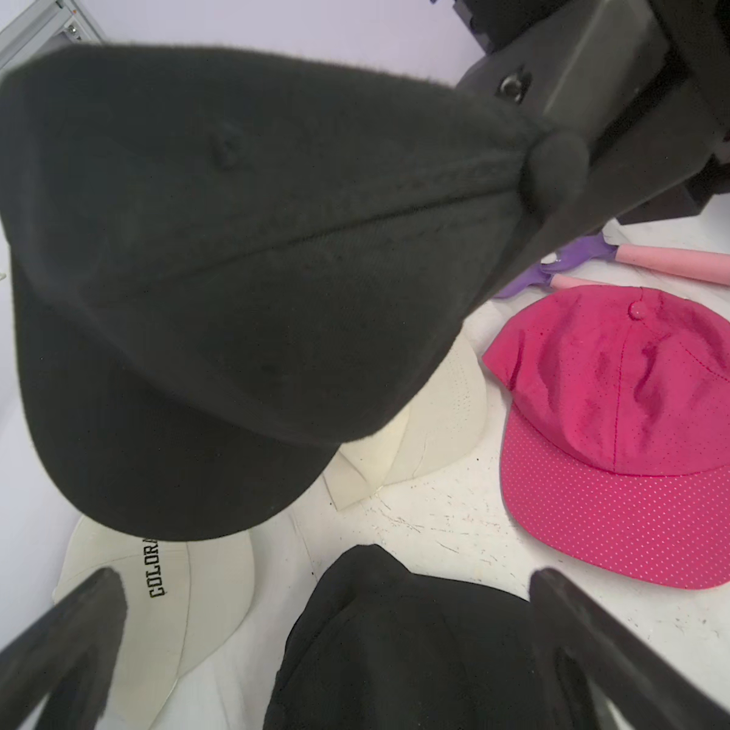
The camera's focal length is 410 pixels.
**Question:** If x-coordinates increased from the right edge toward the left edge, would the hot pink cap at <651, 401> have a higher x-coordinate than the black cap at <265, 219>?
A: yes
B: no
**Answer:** B: no

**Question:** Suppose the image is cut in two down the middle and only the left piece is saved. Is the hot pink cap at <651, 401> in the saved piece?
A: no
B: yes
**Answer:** A: no

